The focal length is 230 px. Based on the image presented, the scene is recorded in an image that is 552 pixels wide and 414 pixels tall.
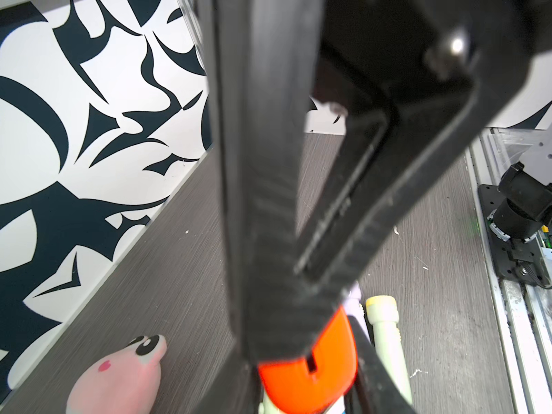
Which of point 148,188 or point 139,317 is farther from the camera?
point 148,188

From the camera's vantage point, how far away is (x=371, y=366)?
67mm

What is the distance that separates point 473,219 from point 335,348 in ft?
1.710

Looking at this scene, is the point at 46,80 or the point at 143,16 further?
the point at 143,16

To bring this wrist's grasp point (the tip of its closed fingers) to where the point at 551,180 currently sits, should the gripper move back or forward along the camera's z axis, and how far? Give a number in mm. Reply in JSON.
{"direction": "forward", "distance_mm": 170}

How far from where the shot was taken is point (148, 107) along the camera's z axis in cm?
60.3

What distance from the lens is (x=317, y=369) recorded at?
0.069 m

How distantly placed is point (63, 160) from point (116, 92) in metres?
0.172

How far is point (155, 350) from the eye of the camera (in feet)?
1.150

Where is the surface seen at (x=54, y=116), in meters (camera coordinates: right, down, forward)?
(-0.384, -0.150, 0.442)

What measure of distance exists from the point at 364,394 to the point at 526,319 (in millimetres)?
450

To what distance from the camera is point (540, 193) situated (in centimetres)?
28.4

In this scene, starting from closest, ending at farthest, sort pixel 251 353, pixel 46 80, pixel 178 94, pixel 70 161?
pixel 251 353
pixel 46 80
pixel 70 161
pixel 178 94

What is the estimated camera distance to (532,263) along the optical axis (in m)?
0.346

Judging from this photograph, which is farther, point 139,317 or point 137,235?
point 137,235

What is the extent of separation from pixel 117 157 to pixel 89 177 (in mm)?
69

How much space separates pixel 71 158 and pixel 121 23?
0.290 meters

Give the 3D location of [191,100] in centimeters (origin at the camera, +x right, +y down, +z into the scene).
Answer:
(-25.1, -30.5, 72.3)

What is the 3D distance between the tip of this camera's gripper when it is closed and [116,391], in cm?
34.0

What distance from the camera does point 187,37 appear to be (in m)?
0.674

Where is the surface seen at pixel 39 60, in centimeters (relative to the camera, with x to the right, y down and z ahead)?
(-38.5, -22.5, 41.4)

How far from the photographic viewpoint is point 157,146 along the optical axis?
0.640 meters

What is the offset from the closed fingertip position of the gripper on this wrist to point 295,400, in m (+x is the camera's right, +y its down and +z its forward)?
(-0.004, 0.003, -0.031)

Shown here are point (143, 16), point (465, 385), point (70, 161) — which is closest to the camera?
point (465, 385)

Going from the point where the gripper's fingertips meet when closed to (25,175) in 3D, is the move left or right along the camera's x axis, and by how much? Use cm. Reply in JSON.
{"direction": "left", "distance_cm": 41.3}

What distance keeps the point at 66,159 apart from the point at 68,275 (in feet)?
0.679

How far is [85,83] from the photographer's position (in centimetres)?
47.7
